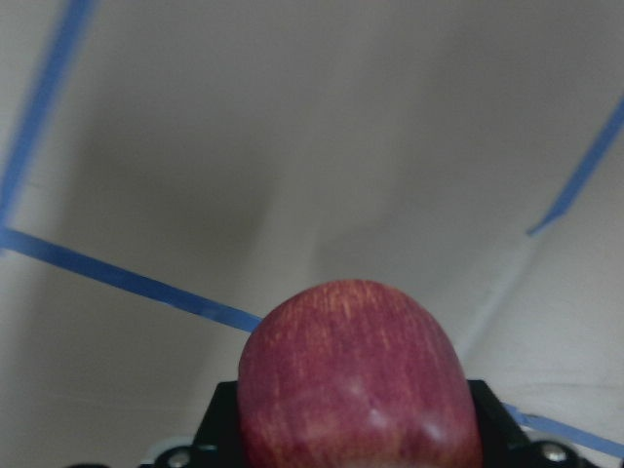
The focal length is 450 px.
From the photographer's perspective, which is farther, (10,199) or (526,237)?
(526,237)

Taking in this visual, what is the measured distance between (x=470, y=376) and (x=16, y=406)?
0.799ft

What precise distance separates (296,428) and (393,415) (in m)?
0.027

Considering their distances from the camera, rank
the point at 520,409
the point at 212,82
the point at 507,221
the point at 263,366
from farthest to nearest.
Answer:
the point at 520,409 → the point at 507,221 → the point at 212,82 → the point at 263,366

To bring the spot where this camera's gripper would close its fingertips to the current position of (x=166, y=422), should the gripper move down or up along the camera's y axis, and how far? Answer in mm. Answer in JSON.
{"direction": "down", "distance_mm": 43}

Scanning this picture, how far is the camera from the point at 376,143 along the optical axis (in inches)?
8.40

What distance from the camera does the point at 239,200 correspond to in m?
0.212

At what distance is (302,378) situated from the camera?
0.132 metres

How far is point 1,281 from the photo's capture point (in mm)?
208

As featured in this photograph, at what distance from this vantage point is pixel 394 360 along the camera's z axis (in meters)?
0.132

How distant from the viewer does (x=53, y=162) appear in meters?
0.196

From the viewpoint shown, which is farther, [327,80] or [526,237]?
[526,237]

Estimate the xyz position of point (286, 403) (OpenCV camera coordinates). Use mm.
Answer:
(-8, 48, 130)

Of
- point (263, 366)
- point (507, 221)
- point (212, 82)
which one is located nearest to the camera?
point (263, 366)

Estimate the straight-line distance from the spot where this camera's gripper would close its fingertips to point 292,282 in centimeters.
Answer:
7.9

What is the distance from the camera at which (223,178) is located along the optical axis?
209 mm

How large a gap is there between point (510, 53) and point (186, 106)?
0.150 m

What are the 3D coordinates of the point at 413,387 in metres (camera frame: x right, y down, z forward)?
(0.029, 0.044, 0.130)

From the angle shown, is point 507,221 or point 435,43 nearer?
point 435,43

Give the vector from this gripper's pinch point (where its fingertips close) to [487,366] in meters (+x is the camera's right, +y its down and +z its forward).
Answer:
(0.086, 0.017, 0.099)

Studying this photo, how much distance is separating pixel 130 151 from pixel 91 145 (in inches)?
0.64

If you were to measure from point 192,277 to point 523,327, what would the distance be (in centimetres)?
18.3

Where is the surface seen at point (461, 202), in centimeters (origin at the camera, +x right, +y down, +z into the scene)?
(7.4, -1.7, 22.8)

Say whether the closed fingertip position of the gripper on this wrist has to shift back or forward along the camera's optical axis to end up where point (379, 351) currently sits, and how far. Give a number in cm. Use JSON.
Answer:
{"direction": "back", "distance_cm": 2.7}

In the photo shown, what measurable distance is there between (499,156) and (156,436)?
231mm

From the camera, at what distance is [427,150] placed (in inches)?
8.57

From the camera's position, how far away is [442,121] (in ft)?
0.704
